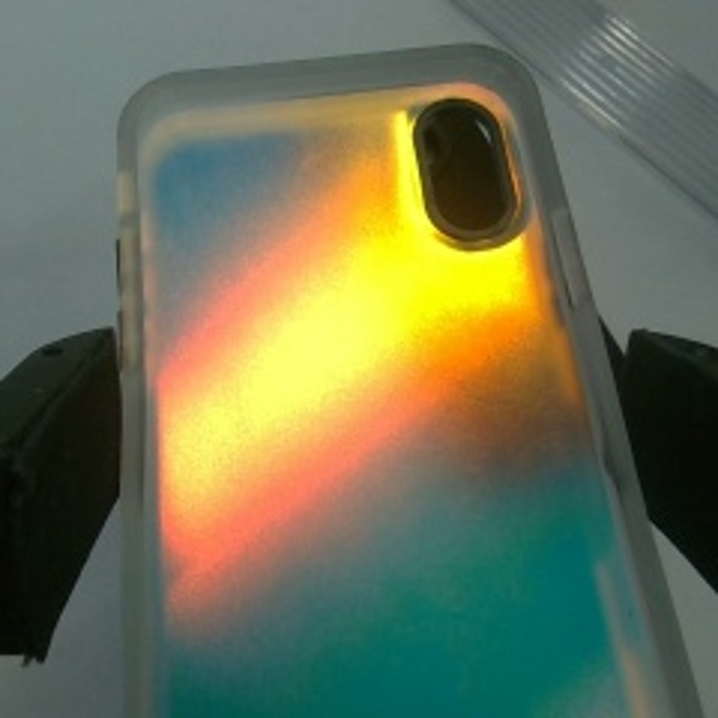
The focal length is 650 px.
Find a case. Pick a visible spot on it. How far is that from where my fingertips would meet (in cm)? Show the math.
Where the fingertips would meet: pixel (360, 370), depth ≈ 11.2 cm
Case: pixel (372, 417), depth ≈ 8.5 cm
Ahead = object depth − fingertip depth = 8.5 − 11.2 = -2.7 cm
Right of the fingertips ≈ -0.1 cm
Down from the fingertips ≈ 0.6 cm
Distance = √(ahead² + right² + down²) = √((-2.7)² + (-0.1)² + 0.6²) = 2.8 cm
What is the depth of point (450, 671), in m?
0.076
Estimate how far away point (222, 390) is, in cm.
8.7
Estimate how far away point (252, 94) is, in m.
0.100
